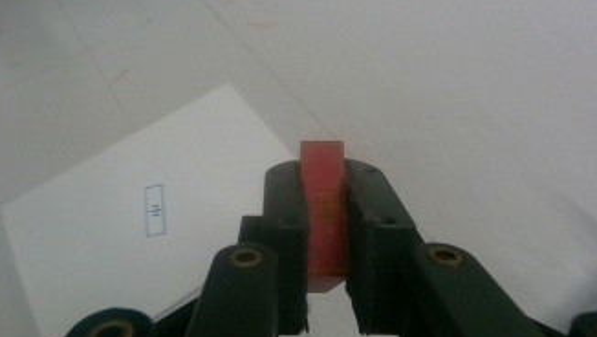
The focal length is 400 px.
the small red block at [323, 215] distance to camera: 9.4 cm.
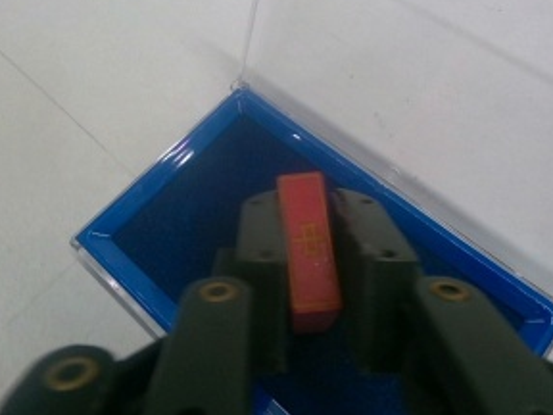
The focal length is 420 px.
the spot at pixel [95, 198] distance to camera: 16.2 cm.
